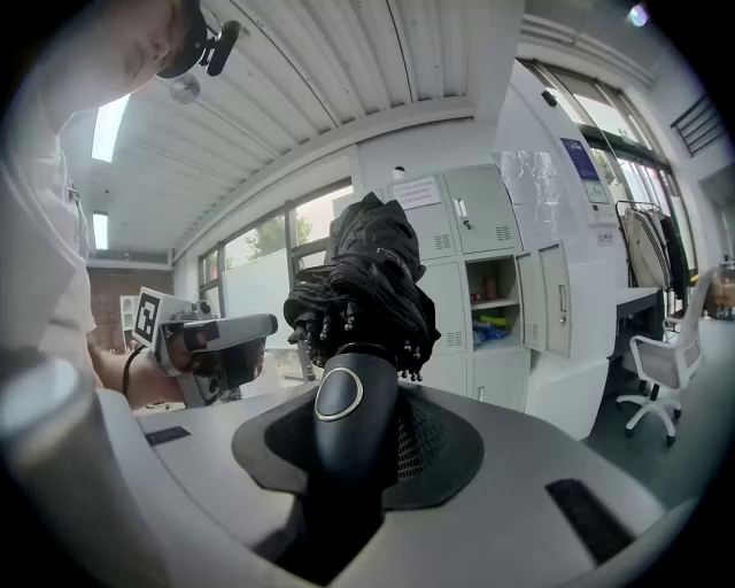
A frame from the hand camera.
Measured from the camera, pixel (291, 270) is 1.87 metres away.
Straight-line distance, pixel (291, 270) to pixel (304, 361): 1.04 metres.
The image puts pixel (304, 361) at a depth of 1.83 metres.
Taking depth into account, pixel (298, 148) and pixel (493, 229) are 1.92 metres apart.
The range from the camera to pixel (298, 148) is 1.42 metres.
